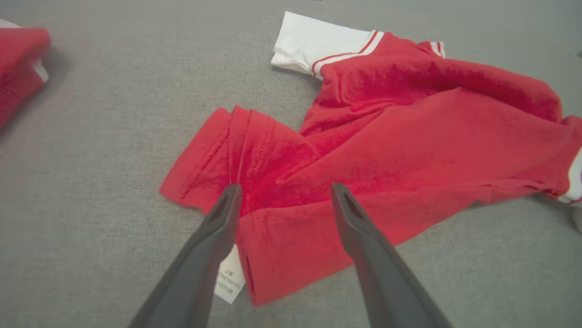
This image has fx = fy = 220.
### What's the distance from my viewpoint to the surface at (x=56, y=196) (centimetres)?
14.9 cm

### Is it the garment at pixel (x=409, y=150) or the surface at (x=72, y=30) that's farther from the camera?
the surface at (x=72, y=30)

### how far apart the surface at (x=315, y=20) and the garment at pixel (x=409, y=150)
[centimetres]
22.3 cm

### Out of the surface at (x=272, y=124) and the surface at (x=539, y=252), which is closer in?
the surface at (x=272, y=124)

### ok so the surface at (x=430, y=208) and the surface at (x=315, y=20), which one is further away from the camera in this shot
the surface at (x=315, y=20)

### distance camera the surface at (x=279, y=142)
[centimetres]
14.8 cm

